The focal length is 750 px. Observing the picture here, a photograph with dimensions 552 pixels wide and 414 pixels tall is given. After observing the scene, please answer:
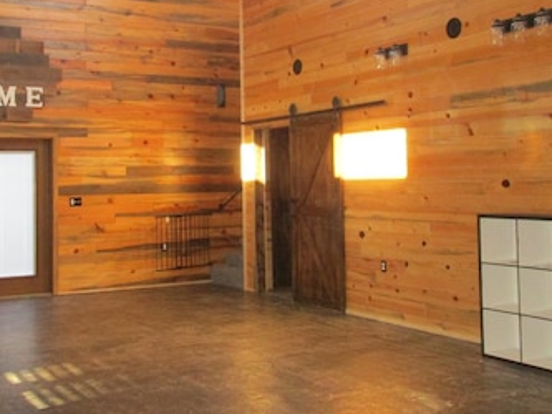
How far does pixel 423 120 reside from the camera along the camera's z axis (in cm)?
679

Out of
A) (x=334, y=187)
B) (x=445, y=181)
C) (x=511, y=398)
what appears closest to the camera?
(x=511, y=398)

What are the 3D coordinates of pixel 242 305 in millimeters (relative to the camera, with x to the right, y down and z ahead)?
(-374, 1073, 8401)

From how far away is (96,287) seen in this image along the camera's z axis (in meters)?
9.42

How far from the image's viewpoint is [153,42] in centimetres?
975

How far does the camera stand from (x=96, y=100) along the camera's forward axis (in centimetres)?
934

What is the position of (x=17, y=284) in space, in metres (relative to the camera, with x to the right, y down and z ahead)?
(-3.14, 0.94, 9.01)

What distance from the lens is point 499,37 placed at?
6.02 meters

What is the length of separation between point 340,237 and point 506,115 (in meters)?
2.35

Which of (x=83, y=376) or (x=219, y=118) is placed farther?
(x=219, y=118)

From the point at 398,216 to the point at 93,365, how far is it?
3077 mm

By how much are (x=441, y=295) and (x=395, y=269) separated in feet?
1.98

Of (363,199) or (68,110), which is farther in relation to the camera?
(68,110)

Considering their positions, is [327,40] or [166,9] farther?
[166,9]

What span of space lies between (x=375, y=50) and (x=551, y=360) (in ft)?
10.6

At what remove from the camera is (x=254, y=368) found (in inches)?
223

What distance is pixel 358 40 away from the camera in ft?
24.5

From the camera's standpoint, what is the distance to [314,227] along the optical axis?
814 centimetres

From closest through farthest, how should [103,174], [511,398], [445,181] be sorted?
[511,398] → [445,181] → [103,174]

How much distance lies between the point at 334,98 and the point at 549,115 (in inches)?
101

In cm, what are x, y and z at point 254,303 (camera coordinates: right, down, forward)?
(-25, 107, 851)

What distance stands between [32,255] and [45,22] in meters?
2.89

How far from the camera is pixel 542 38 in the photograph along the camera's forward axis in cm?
573
